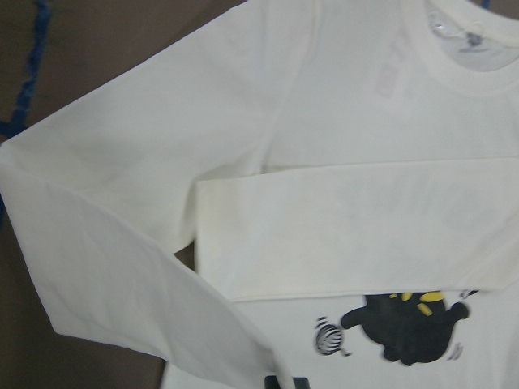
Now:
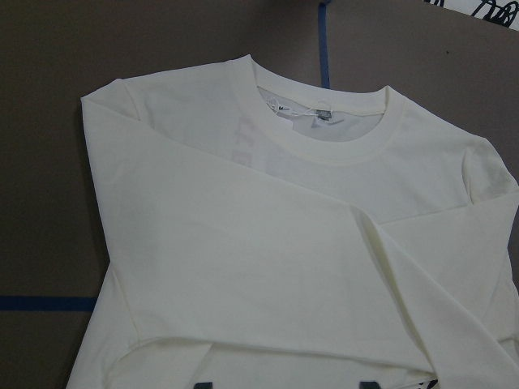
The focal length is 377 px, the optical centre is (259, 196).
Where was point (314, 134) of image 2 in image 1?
[458, 59]
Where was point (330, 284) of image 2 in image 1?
[430, 199]
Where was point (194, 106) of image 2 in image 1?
[361, 9]
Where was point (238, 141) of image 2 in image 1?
[391, 54]
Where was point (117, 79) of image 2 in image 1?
out of view
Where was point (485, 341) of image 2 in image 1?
out of view
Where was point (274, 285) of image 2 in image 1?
[387, 191]
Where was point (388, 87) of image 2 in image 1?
out of view
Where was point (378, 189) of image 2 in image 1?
[495, 124]
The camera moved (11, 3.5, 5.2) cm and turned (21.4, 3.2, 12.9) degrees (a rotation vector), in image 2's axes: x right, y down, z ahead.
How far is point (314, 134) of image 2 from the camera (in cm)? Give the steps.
Match in image 1: (458, 59)
Lens distortion: small
Corrected for the turn = (458, 59) rotated by (-21.4, -3.2, -12.9) degrees = (401, 172)
Disparity in x = 401 - 314 = 87 px
Pixels from centre = 401 - 259 = 142 px
Depth = (focal length * move right - pixels from centre * move ahead) / disparity = (377 * 11 - 142 * 5.2) / 87 = (4147 - 738.4) / 87 = 3408.6 / 87 = 39.2 cm
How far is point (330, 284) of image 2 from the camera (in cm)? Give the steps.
Match in image 1: (430, 199)
Lens distortion: small
Corrected for the turn = (430, 199) rotated by (-21.4, -3.2, -12.9) degrees = (426, 305)
Disparity in x = 426 - 330 = 96 px
Pixels from centre = 426 - 259 = 167 px
Depth = (focal length * move right - pixels from centre * move ahead) / disparity = (377 * 11 - 167 * 5.2) / 96 = (4147 - 868.4) / 96 = 3278.6 / 96 = 34.2 cm
